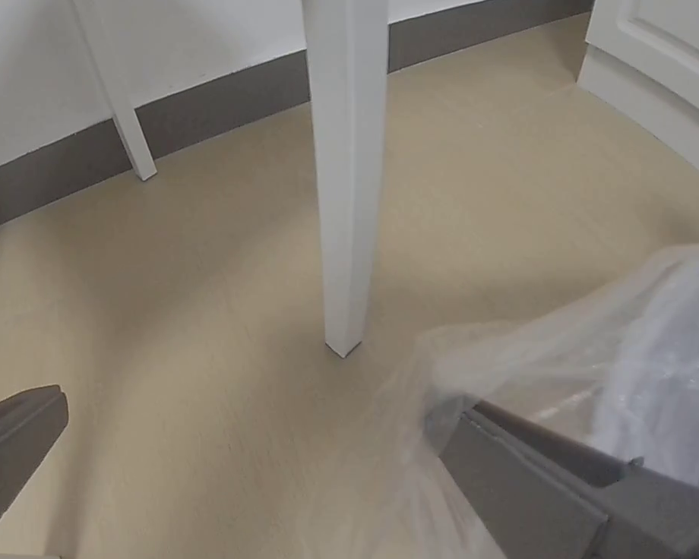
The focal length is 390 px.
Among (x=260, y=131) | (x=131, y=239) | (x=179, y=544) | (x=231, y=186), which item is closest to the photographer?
(x=179, y=544)

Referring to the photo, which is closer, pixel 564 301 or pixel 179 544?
pixel 179 544

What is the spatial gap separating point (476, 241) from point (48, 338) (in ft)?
1.623

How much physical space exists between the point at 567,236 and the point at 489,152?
161mm

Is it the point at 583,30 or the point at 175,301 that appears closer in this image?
the point at 175,301

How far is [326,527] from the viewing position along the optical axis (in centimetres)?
29.7

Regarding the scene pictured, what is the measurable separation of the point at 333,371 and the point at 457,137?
37.8 centimetres

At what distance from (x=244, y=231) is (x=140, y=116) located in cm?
22.6

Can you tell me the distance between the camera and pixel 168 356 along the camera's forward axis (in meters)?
0.363

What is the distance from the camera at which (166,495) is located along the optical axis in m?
0.296

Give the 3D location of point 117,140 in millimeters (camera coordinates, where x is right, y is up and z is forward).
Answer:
(-317, 189, 454)

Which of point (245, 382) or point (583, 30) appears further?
point (583, 30)

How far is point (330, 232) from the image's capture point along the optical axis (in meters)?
0.230

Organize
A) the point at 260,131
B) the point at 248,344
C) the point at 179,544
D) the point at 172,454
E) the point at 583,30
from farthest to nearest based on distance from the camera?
the point at 583,30 → the point at 260,131 → the point at 248,344 → the point at 172,454 → the point at 179,544

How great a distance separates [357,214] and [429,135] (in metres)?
0.400

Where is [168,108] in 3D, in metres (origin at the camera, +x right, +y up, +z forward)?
(-0.244, 0.235, 0.465)

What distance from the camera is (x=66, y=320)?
37.1 centimetres

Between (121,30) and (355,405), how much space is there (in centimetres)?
49.4

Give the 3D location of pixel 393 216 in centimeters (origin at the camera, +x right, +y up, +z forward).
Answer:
(5.4, 7.3, 46.8)

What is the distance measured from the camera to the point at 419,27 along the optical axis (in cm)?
60.7

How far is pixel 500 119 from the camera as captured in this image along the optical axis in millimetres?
579

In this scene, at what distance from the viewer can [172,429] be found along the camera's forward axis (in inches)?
12.86

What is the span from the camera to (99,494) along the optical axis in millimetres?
286
